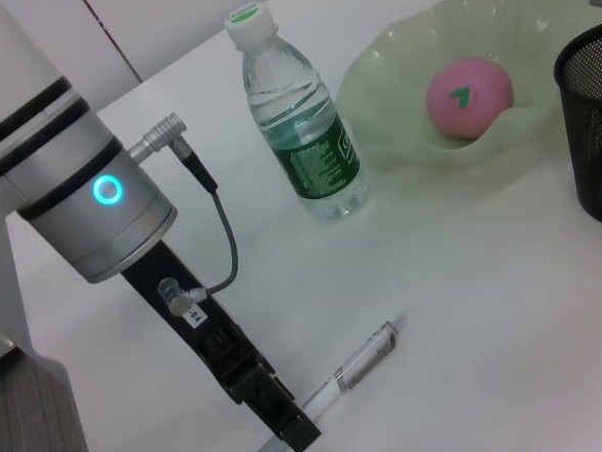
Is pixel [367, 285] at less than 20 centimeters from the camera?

No.

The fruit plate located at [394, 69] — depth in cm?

About 57.7 centimeters.

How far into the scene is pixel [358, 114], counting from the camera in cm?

About 53.6 centimeters.

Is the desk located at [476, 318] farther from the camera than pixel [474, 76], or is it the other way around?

Pixel [474, 76].

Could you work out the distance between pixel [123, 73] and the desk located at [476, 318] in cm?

About 67.0 centimeters.

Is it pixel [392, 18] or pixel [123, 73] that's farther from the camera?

Pixel [123, 73].

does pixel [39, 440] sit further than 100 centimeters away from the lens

Yes.

